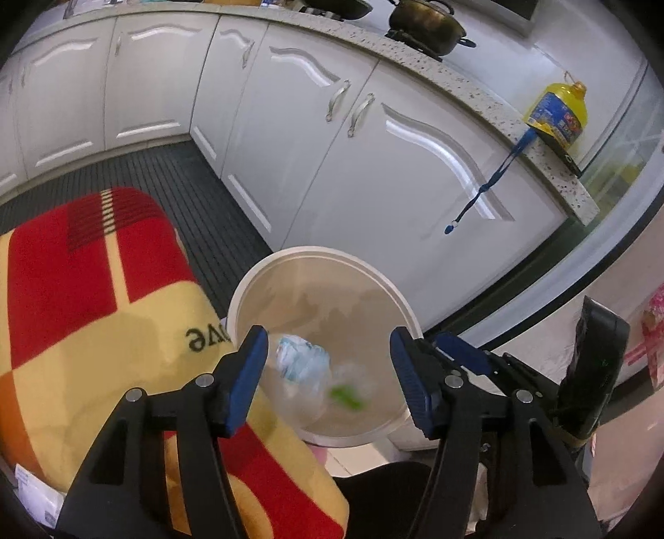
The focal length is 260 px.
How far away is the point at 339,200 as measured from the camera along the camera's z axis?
570mm

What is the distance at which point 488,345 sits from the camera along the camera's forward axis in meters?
0.313

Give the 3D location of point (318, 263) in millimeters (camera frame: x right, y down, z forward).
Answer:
(-14, -12, 374)

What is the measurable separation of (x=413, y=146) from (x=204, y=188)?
868 mm

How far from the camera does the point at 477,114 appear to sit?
0.293 metres

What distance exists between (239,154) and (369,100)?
21.66 inches

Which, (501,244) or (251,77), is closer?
(501,244)

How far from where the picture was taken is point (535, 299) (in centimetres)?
27.4

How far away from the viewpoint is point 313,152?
56.9 centimetres

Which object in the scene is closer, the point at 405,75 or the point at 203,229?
the point at 405,75

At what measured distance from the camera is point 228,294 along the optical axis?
0.744 meters

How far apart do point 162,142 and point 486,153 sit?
53.38 inches

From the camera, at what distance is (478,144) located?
1.060 feet

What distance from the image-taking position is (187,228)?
0.804 meters

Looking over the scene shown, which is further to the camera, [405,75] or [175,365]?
[405,75]

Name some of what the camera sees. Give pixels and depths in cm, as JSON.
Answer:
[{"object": "round white bin", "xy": [319, 253], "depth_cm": 36.2}]

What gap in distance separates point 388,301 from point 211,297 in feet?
1.832

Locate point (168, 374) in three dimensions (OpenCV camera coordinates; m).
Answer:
(-0.107, 0.069, 0.136)
